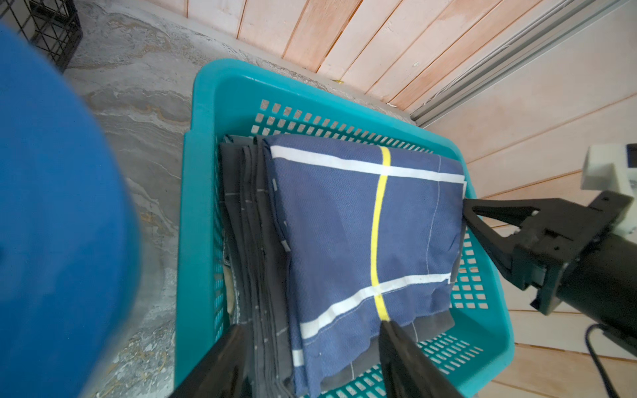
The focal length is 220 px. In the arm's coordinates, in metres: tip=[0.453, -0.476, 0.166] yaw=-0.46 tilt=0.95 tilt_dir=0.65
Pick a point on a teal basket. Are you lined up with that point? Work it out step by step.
Teal basket: at (193, 206)
Where the gripper would land, going straight down: (266, 315)
Offset right in the image ≈ -0.051 m
Offset up in the image ≈ 0.055 m
Image right, in the arm's axes = (cos(yaw), sin(yaw)) = (cos(-0.46), sin(-0.46)) = (0.896, -0.444)
Image up, in the arm's axes = (-sin(yaw), cos(yaw)) = (0.444, 0.896)
Move = offset right × image right + offset up × image up = -0.051 × (0.896, -0.444) + 0.055 × (0.444, 0.896) = (-0.021, 0.072) m
Target = tip + move = (0.453, -0.476) + (-0.021, 0.072) = (0.432, -0.404) m
Distance to move = √((-0.021)² + 0.072²) = 0.075 m
Lined up (within 0.02 m)? 0.075 ≥ 0.02, so no
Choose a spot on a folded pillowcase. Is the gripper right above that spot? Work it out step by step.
Folded pillowcase: at (337, 233)
Where the gripper would land, going straight down: (266, 315)
Offset right in the image ≈ 0.051 m
Offset up in the image ≈ 0.052 m
Image right, in the arm's axes = (cos(yaw), sin(yaw)) = (cos(-0.46), sin(-0.46)) = (0.896, -0.444)
Image up, in the arm's axes = (-sin(yaw), cos(yaw)) = (0.444, 0.896)
Move = offset right × image right + offset up × image up = 0.051 × (0.896, -0.444) + 0.052 × (0.444, 0.896) = (0.069, 0.024) m
Target = tip + move = (0.453, -0.476) + (0.069, 0.024) = (0.522, -0.452) m
Distance to move = √(0.069² + 0.024²) = 0.073 m
Lined up (within 0.02 m)? 0.073 ≥ 0.02, so no
